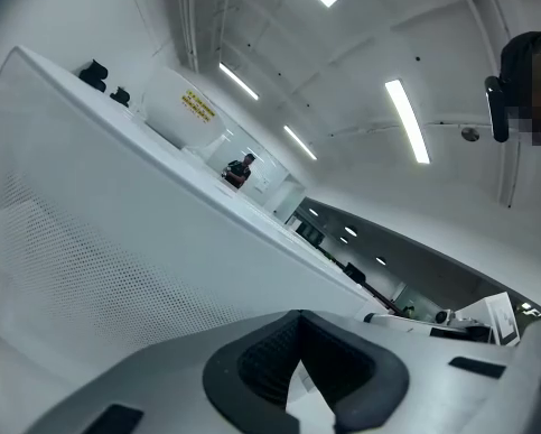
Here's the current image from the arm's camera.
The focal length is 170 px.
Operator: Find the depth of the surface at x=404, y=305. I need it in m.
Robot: The depth is 4.4 m.
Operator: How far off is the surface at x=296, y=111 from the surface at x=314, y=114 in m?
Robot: I get 0.6 m.
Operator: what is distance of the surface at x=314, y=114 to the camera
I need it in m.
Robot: Around 4.3 m.
